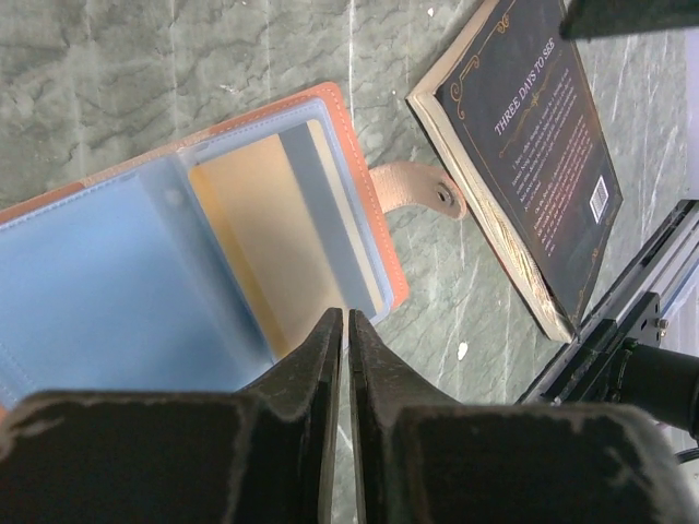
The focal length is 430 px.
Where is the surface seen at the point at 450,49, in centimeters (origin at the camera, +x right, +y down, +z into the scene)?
(5.0, -10.6, 21.0)

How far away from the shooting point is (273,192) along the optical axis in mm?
154

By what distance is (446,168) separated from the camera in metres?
0.226

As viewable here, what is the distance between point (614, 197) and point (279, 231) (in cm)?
30.2

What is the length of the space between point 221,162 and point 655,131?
442 mm

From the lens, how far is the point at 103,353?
12.6cm

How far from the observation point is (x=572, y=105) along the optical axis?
279 mm

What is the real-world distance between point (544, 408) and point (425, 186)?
0.564 feet

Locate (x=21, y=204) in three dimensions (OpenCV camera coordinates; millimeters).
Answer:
(-91, -17, 117)

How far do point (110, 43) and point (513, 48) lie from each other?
196 mm

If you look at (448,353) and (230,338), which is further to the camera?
(448,353)

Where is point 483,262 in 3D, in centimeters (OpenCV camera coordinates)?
(8.0, -0.1, 25.5)

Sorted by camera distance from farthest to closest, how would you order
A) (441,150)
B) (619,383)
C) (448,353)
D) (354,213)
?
(619,383), (448,353), (441,150), (354,213)

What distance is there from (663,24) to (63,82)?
0.142 meters

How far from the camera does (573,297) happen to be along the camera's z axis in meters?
0.295

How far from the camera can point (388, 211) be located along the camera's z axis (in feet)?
0.659

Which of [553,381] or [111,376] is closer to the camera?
[111,376]

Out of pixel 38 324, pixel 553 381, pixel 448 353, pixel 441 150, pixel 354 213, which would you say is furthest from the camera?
pixel 553 381

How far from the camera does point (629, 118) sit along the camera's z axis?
0.367 metres

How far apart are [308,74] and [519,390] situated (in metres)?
0.250

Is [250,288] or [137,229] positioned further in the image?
[250,288]

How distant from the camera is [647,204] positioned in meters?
0.415

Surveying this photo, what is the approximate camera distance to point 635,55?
14.13 inches
